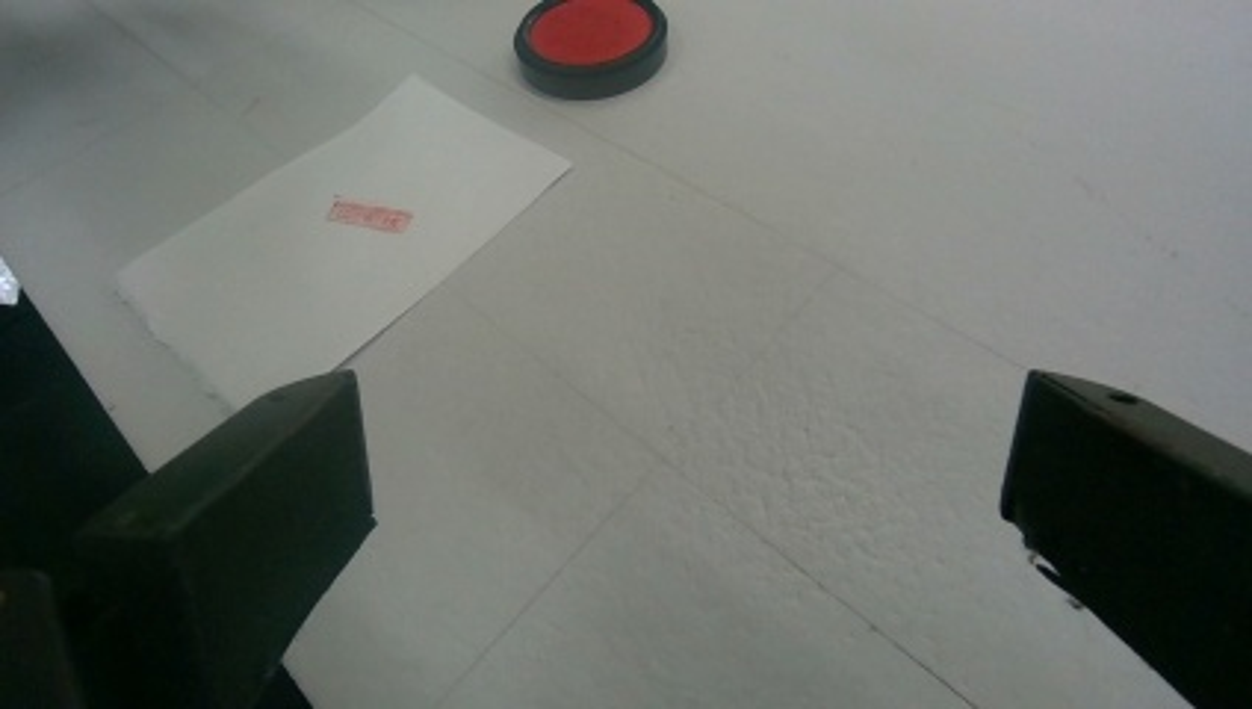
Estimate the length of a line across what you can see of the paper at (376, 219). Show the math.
Real size ~ 14.9 cm
Edges: (178, 351), (508, 133)
Size in the image = sqrt((508 - 178)**2 + (351 - 133)**2) = 396 px
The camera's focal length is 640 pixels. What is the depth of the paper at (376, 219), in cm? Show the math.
Distance from the camera = focal length * real size / size in the image = 640 * 14.9 / 396 = 24.1 cm
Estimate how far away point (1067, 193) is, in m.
0.227
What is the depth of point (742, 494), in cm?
17.9
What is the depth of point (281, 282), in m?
0.237
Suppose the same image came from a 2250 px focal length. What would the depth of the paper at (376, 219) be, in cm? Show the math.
Distance from the camera = focal length * real size / size in the image = 2250 * 14.9 / 396 = 84.7 cm
